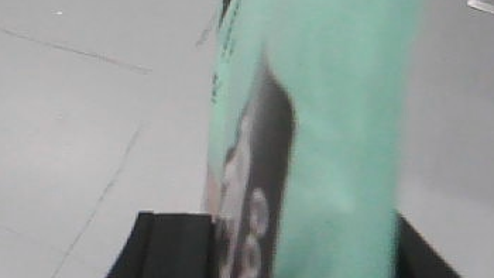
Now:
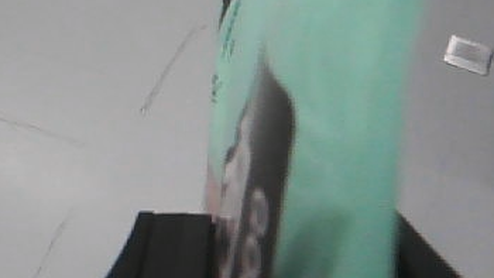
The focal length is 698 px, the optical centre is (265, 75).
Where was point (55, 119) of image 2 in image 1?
[121, 49]
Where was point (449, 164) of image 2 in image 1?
[474, 89]
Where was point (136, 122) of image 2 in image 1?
[192, 52]
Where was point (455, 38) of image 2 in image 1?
out of view
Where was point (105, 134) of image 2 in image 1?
[165, 62]
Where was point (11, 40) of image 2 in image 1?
out of view
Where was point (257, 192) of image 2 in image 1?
on the gripper
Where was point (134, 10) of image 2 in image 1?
out of view
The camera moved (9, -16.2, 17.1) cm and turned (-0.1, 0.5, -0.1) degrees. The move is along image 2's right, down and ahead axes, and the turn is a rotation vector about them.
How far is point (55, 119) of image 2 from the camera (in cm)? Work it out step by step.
Match in image 1: (121, 49)
Lens distortion: small
Without the rotation = (121, 49) rotated by (0.1, -0.5, 0.1) degrees = (115, 47)
Parallax in y = 47 - 119 = -72 px
Pixels from centre = 47 - 75 = -28 px
Depth = (focal length * move down - pixels from centre * move ahead) / parallax = (698 * (-16.2) - (-28) * 17.1) / (-72) = (-11307.6 - (-478.8)) / (-72) = -10828.8 / (-72) = 150.4 cm
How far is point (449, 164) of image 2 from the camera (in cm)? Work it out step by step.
Match in image 1: (474, 89)
Lens distortion: small
Without the rotation = (474, 89) rotated by (0.1, -0.5, 0.1) degrees = (467, 88)
Parallax in y = 88 - 164 = -76 px
Pixels from centre = 88 - 75 = 13 px
Depth = (focal length * move down - pixels from centre * move ahead) / parallax = (698 * (-16.2) - 13 * 17.1) / (-76) = (-11307.6 - 222.3) / (-76) = -11529.9 / (-76) = 151.7 cm
